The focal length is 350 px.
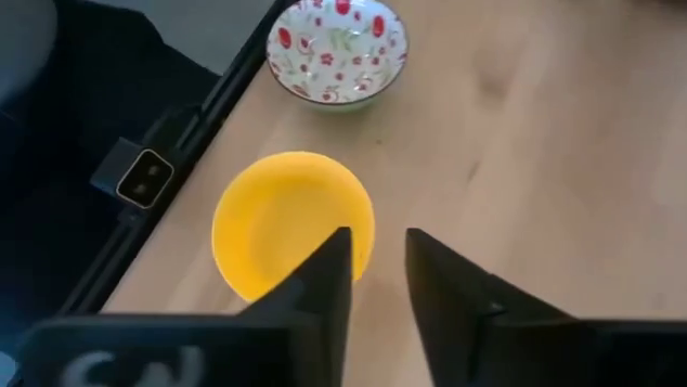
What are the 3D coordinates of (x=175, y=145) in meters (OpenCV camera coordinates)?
(-0.173, -0.049, 0.360)

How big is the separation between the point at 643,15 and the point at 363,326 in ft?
1.774

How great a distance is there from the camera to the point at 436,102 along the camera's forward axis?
41.6 centimetres

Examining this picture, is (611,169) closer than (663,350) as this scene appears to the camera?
No

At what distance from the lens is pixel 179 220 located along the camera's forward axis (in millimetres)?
359

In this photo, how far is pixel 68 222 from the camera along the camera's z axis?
0.361 metres

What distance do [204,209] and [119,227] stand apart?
82 mm

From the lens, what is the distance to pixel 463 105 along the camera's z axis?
414 millimetres

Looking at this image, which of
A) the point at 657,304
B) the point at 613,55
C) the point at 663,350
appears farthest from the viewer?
the point at 613,55

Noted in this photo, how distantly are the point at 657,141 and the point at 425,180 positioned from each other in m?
0.265

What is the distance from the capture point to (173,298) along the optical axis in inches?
12.76

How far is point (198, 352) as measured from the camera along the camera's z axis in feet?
0.116

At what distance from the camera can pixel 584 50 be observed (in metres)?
0.445

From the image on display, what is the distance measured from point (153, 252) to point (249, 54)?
0.856 ft

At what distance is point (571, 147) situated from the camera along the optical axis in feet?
1.262

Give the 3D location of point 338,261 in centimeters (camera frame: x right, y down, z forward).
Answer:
(-0.1, 1.6, 8.1)

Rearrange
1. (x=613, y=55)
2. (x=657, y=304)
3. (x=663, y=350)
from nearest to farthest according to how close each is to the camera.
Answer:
(x=663, y=350), (x=657, y=304), (x=613, y=55)

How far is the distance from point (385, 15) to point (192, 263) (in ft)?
1.075

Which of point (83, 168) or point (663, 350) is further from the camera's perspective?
point (83, 168)

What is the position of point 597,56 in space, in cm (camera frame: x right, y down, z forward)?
(32.0, -17.2, 43.9)

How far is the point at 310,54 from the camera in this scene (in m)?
0.409

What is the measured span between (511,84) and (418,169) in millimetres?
170
